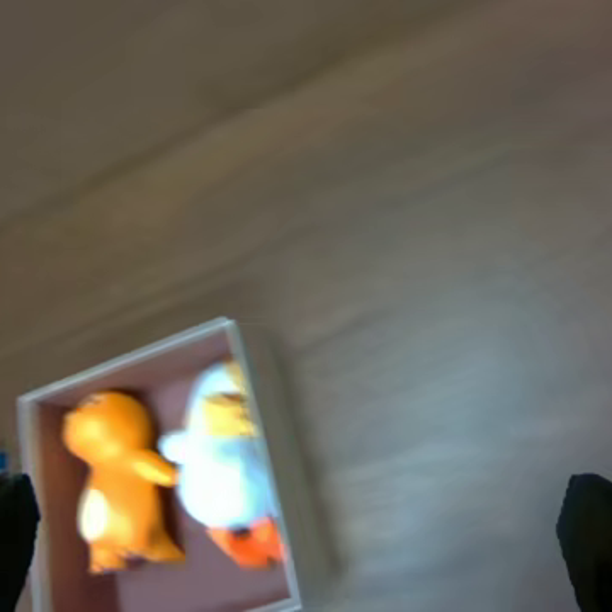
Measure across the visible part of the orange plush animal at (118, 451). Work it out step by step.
Real size ≈ 13.0 cm
Opposite edges: (109, 393), (137, 557)
Size in pixels = sqrt((137 - 109)^2 + (557 - 393)^2) = 166 px
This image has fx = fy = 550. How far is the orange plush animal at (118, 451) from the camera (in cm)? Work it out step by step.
Distance from the camera = focal length * real size / size in pixels = 550 * 13.0 / 166 = 43.1 cm
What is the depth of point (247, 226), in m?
0.527
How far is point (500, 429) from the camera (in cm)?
40.2
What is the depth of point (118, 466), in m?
0.435
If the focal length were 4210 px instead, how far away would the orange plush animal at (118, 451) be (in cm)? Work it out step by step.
Distance from the camera = focal length * real size / size in pixels = 4210 * 13.0 / 166 = 329.7 cm
